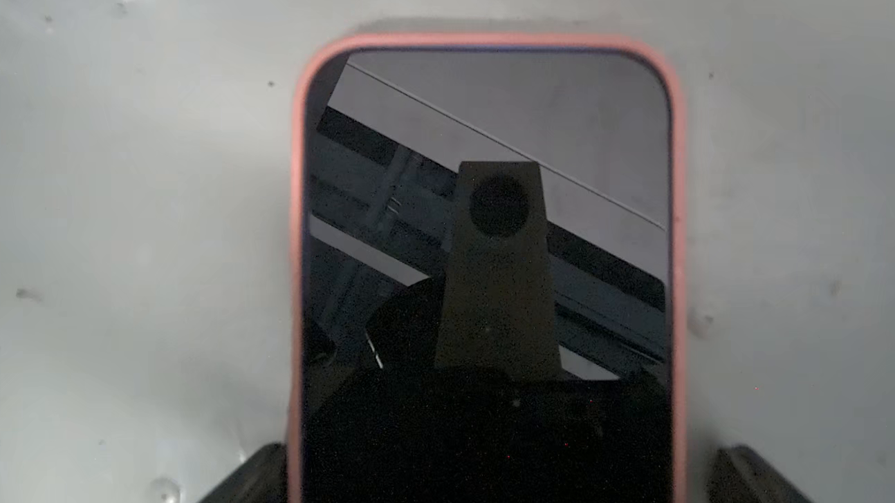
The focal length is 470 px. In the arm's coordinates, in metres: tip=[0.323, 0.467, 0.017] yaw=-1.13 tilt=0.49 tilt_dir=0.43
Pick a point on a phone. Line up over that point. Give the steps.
Phone: at (486, 299)
Going straight down, the gripper lands at: (519, 472)
Gap right in the image ~ -0.007 m
Gap up in the image ~ 0.034 m
Image right, in the arm's axes = (cos(yaw), sin(yaw)) = (cos(-1.13), sin(-1.13)) = (0.427, -0.904)
Image up, in the arm's axes = (-sin(yaw), cos(yaw)) = (0.904, 0.427)
Move = gap right * image right + gap up * image up = -0.007 * (0.427, -0.904) + 0.034 * (0.904, 0.427) = (0.028, 0.021) m
Target = tip + move = (0.323, 0.467) + (0.028, 0.021) = (0.351, 0.488) m
Distance to move = sqrt(0.028**2 + 0.021**2) = 0.035 m
Already lined up (within 0.02 m)? 0.035 >= 0.02, so no
